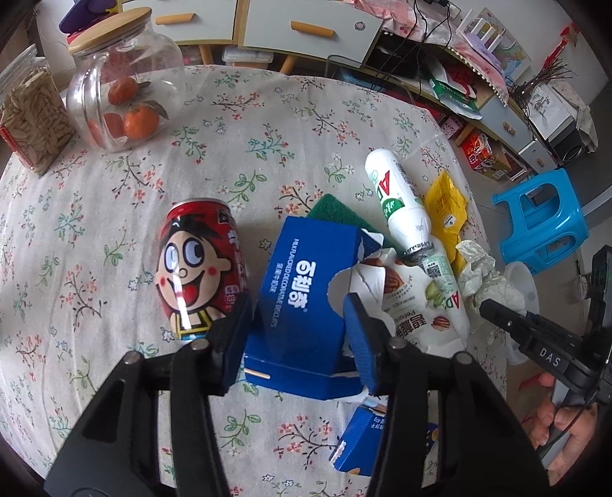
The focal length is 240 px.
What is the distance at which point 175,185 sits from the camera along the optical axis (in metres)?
0.180

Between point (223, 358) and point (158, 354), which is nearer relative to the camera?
point (223, 358)

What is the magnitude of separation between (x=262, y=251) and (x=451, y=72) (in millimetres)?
1046

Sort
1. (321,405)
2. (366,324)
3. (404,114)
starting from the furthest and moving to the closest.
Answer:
(404,114), (321,405), (366,324)

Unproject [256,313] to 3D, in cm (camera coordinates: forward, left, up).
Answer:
(11.7, 2.1, -3.8)

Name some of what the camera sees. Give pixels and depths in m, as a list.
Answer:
- blue box [302, 302]: 0.119 m
- red can [201, 268]: 0.123 m

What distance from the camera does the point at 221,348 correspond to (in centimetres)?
7.5

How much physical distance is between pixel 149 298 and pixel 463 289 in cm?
28.5

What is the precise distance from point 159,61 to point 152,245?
0.552ft

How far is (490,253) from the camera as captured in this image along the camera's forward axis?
25.5cm

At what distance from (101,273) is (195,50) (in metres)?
0.791

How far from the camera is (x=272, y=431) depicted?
0.133 metres

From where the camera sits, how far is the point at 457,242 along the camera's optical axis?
215 mm

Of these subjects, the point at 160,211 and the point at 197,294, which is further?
the point at 160,211

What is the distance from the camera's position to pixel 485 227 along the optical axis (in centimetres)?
76.2

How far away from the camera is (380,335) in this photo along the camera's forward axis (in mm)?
83

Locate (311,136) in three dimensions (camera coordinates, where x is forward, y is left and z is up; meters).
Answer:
(0.238, -0.016, 0.113)

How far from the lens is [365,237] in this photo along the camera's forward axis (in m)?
0.145
